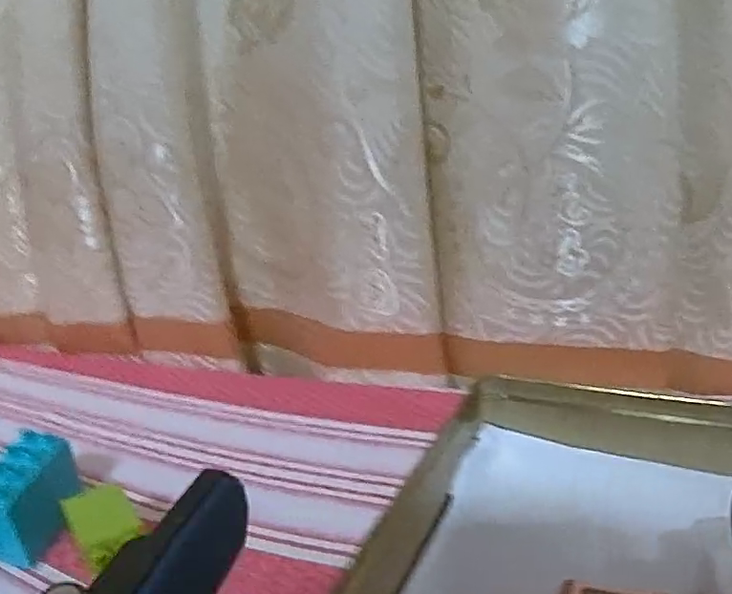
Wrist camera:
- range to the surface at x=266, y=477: 12.1 in
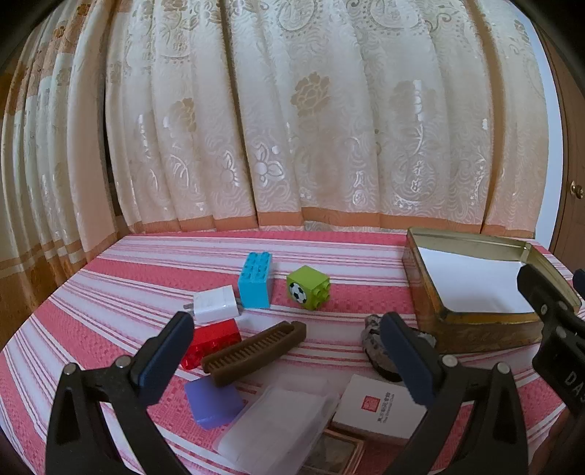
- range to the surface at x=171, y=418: 4.9 in
